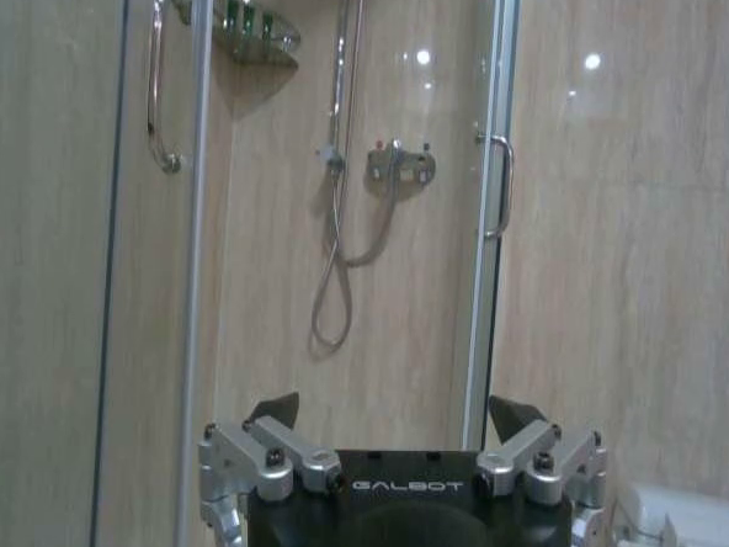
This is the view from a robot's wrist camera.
Q1. closest to cam between the surface at (692, 519) and the surface at (555, 160)?
Options: the surface at (555, 160) | the surface at (692, 519)
A1. the surface at (692, 519)

Q2. How far back from the lens is the surface at (606, 277)?
Options: 2.122 m | 1.081 m | 0.551 m
A2. 1.081 m

Q3. So how far away from us is the surface at (708, 142) in this picture?
Options: 0.683 m | 1.044 m
A3. 1.044 m

Q4. Could you work out the distance between the surface at (413, 232) and the surface at (555, 160)?
Options: 0.304 m | 0.429 m
A4. 0.429 m

Q5. So how far away from us is the surface at (413, 232) in this picture?
Options: 1.685 m | 1.185 m
A5. 1.185 m

